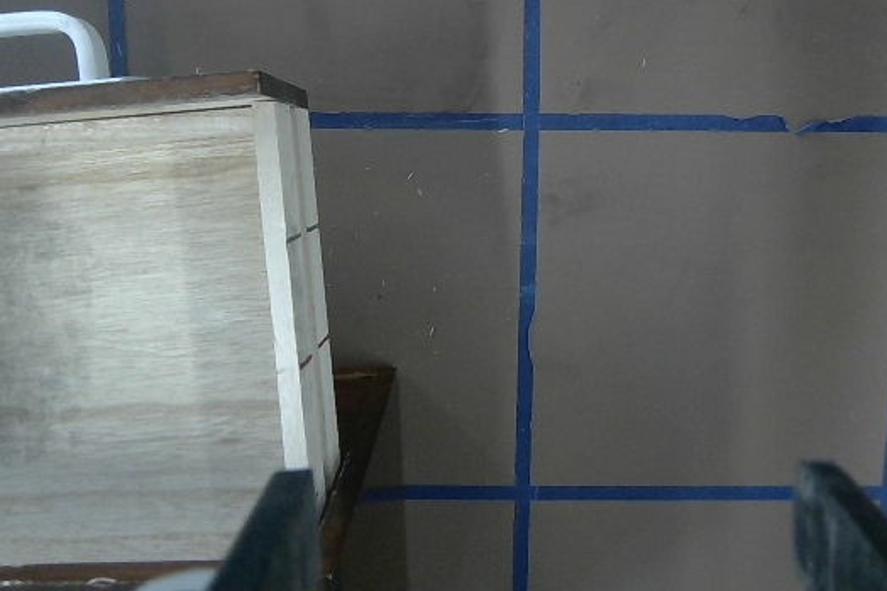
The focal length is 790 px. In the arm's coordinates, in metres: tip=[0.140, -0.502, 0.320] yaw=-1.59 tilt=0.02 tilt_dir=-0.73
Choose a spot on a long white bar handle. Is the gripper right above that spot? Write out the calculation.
Long white bar handle: pixel (16, 24)
Going straight down, the gripper lands at: (506, 249)
Gap right in the picture ≈ -0.199 m
Gap up in the picture ≈ 0.120 m
Picture right, in the arm's axes = (cos(yaw), sin(yaw)) = (cos(-1.59), sin(-1.59)) = (-0.019, -1.000)
Picture up, in the arm's axes = (-sin(yaw), cos(yaw)) = (1.000, -0.019)
Move = gap right × picture right + gap up × picture up = -0.199 × (-0.019, -1.000) + 0.120 × (1.000, -0.019) = (0.124, 0.197) m
Goal = tip + move = (0.140, -0.502) + (0.124, 0.197) = (0.264, -0.305) m
Length of the move = √(0.124² + 0.197²) = 0.233 m
Lined up (within 0.02 m)? 0.233 ≥ 0.02, so no
